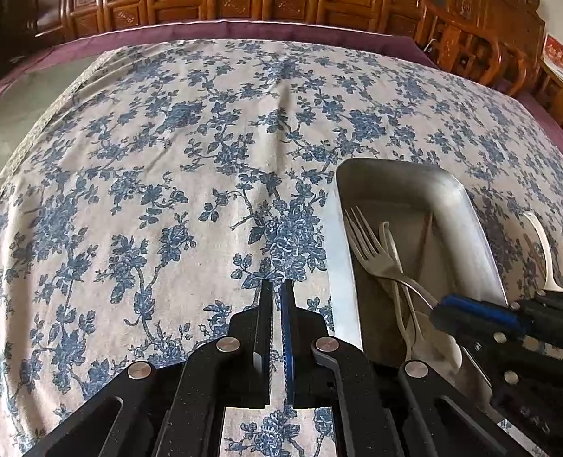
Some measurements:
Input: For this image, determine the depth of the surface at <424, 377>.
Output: approx. 6.3 cm
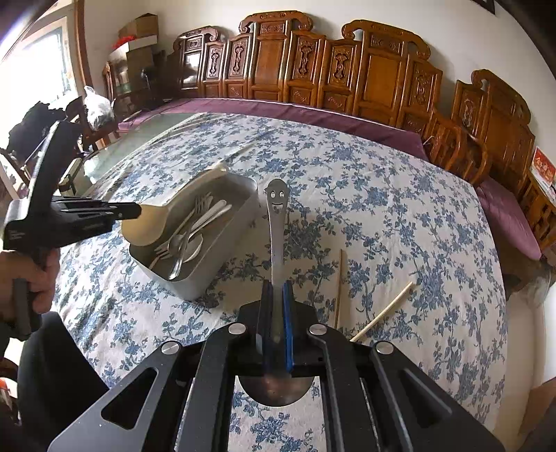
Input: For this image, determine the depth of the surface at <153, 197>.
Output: approx. 40.2 cm
